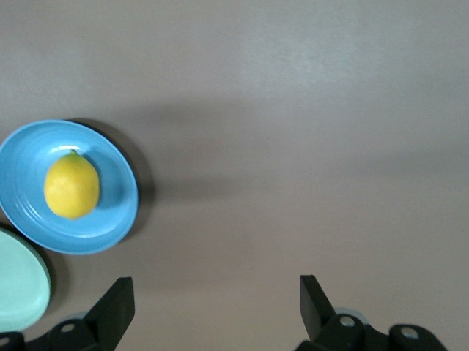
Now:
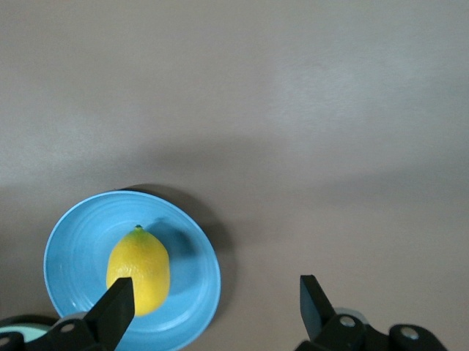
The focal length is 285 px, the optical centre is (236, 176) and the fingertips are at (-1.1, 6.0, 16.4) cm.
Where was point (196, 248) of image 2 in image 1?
[123, 175]
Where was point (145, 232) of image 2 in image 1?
[79, 156]
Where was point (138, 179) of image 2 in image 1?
[76, 113]
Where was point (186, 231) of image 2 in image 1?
[115, 161]
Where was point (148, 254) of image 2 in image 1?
[80, 172]
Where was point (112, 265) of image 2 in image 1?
[49, 177]
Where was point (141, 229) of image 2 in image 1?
[75, 153]
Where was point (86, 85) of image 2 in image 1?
[30, 26]
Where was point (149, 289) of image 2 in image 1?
[78, 198]
